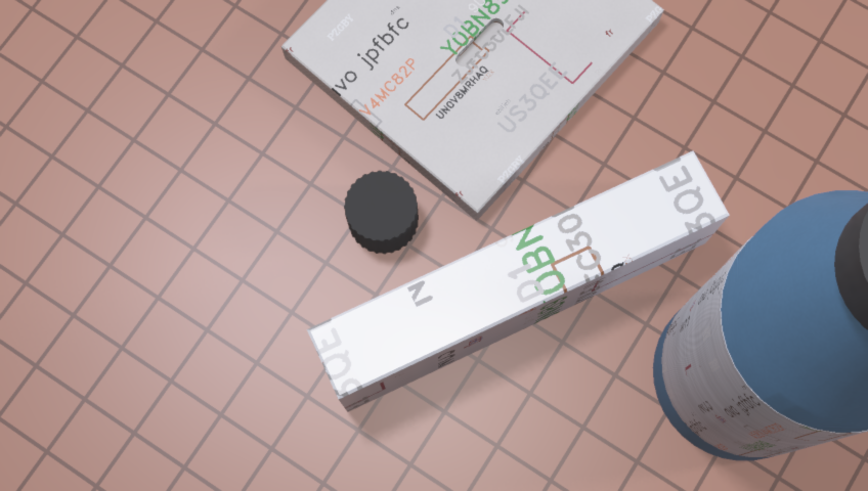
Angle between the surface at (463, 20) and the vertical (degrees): 90
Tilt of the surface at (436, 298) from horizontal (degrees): 0
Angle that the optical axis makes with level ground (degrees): 75
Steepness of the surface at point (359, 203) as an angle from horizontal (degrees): 0
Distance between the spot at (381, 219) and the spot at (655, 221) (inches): 3.1
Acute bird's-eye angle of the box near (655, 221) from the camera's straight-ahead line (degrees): 67
